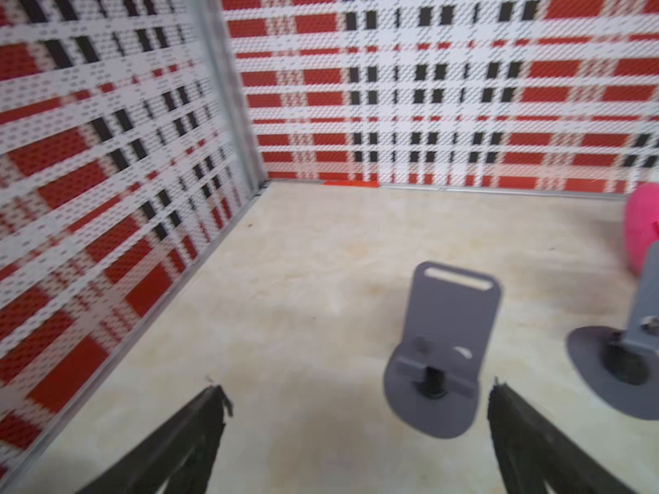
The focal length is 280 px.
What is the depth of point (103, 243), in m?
0.328
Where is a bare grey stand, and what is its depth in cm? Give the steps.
Location: (438, 350)
Edge pixels: (400, 341), (482, 361)
Size in the image = sqrt((482 - 400)^2 + (361 - 341)^2) = 84 px
Physical size: about 5.6 cm
Distance = focal length * physical size / size in the image = 280 * 5.6 / 84 = 18.7 cm
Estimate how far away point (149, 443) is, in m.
0.069
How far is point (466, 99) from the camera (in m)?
0.465
